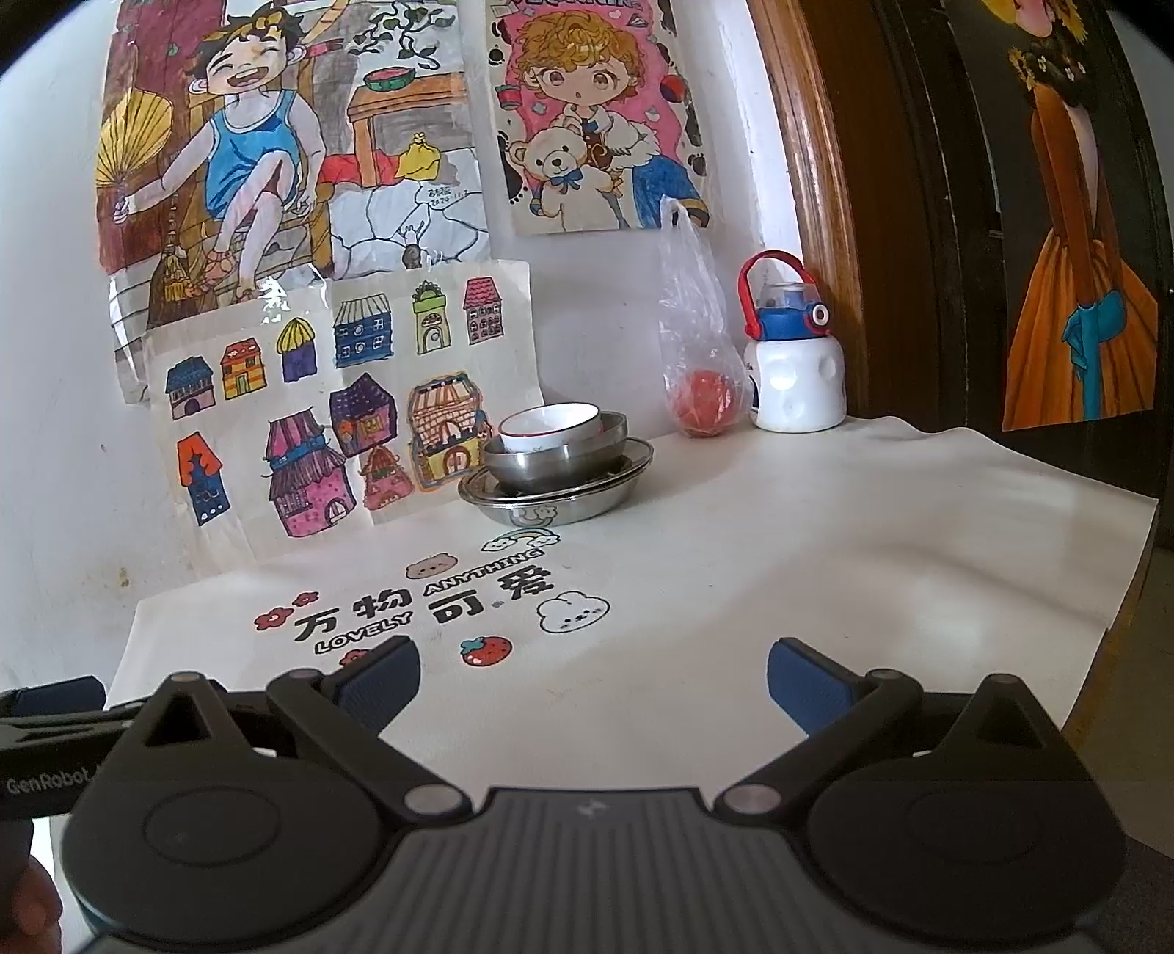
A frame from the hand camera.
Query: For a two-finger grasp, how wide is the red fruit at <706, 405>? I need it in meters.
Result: The red fruit at <706, 405>: about 0.069 m.
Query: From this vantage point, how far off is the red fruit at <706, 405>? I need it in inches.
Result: The red fruit at <706, 405> sits about 21.6 in away.
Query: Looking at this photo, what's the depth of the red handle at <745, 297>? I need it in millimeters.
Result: The red handle at <745, 297> sits about 524 mm away.
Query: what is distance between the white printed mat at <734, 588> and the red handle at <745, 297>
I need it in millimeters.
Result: 357 mm or so.
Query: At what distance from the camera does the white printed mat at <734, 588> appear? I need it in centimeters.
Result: Looks like 30.1 cm.
